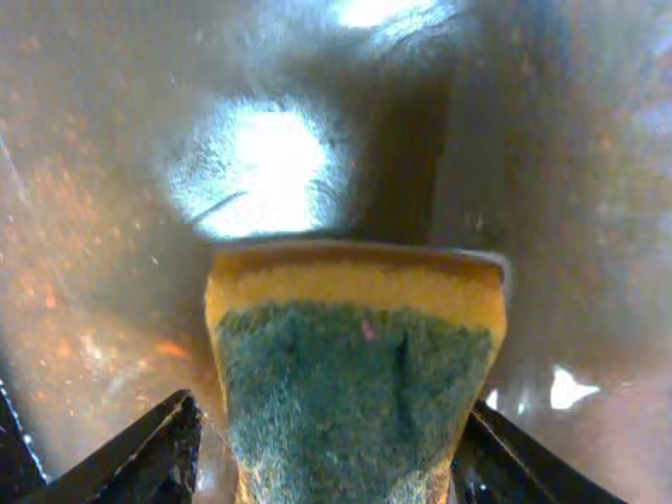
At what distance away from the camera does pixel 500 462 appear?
0.070 meters

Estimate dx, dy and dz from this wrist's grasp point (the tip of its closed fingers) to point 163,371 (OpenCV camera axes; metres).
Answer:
(-0.036, -0.007, 0.006)

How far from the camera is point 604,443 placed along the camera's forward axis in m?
0.100

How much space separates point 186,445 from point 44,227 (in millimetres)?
53

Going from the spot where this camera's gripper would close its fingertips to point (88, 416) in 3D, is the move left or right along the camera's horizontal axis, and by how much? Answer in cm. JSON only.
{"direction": "left", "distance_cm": 5.6}

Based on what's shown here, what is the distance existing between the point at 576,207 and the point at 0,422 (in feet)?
0.438

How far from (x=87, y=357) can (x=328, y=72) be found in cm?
8.2

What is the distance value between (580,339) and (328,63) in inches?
2.85

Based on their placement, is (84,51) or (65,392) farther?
(65,392)

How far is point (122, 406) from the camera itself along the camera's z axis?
4.14 inches

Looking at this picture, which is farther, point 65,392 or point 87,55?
point 65,392

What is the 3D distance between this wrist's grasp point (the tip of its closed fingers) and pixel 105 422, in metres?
0.054

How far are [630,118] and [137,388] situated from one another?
4.44 inches

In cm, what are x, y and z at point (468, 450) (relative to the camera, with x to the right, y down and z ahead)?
(2.4, 3.6, 8.2)

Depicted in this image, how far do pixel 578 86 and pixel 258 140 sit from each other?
56 mm

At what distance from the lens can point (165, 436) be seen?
76mm

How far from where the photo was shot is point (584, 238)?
3.35 inches

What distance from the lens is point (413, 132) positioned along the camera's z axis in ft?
0.264

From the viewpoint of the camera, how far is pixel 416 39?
76mm

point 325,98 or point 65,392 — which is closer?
point 325,98

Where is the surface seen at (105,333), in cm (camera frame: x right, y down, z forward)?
(-5.1, 1.8, 9.9)

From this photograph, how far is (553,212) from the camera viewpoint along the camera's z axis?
8.4cm

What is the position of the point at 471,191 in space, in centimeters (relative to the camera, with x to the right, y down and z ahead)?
(2.5, -1.1, 8.3)

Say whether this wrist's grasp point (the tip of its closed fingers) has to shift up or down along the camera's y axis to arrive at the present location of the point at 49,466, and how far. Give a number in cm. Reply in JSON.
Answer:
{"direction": "down", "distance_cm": 2.0}

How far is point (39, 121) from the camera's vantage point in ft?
0.277
